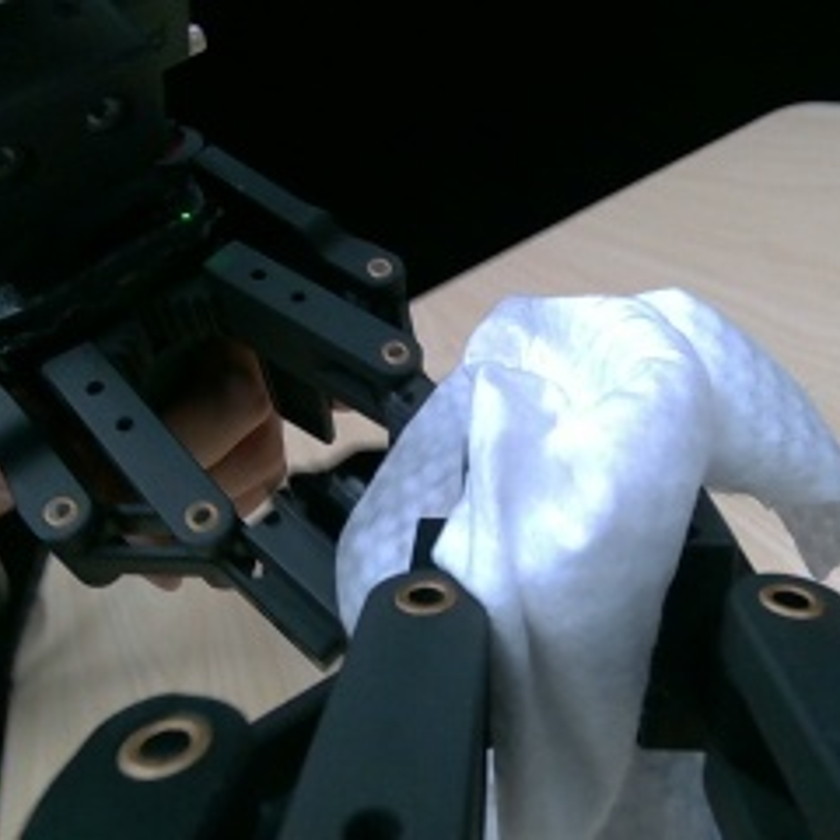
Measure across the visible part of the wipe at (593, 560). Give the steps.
Real span ≈ 5.5 cm
Edge pixels: (497, 749), (718, 315)
Apparent span = √((718 − 497)² + (749 − 315)²) = 487 px
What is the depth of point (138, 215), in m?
0.146
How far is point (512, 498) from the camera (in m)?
0.078
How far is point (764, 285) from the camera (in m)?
0.374
